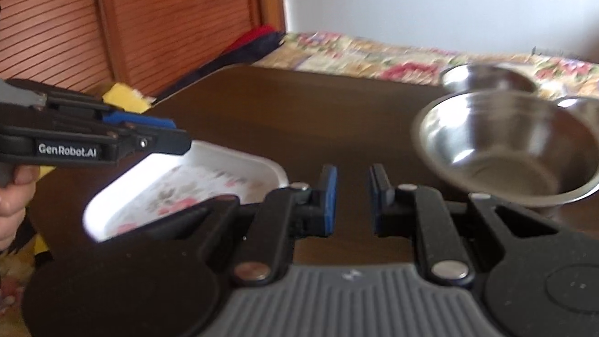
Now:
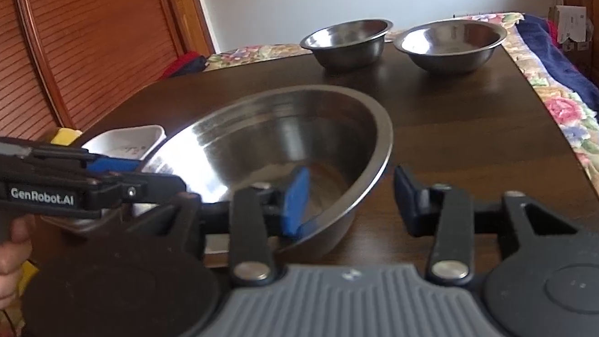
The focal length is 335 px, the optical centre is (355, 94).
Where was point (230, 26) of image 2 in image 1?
[306, 4]
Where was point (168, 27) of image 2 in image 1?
out of view
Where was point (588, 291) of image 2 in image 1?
on the gripper
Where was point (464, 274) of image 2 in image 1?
on the gripper
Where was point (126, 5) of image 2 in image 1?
out of view
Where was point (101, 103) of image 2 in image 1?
[163, 61]
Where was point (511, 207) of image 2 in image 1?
on the gripper
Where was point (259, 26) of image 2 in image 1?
[337, 11]
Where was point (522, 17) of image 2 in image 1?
out of view
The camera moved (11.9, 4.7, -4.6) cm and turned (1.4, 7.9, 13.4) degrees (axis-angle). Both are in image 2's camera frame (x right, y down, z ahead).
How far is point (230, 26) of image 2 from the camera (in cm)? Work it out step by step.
In image 1: (306, 4)
Lens distortion: too large to triangulate
Estimated depth: about 236.5 cm
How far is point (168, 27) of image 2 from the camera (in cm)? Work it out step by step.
In image 1: out of view, so can't triangulate
Estimated depth: about 131.0 cm
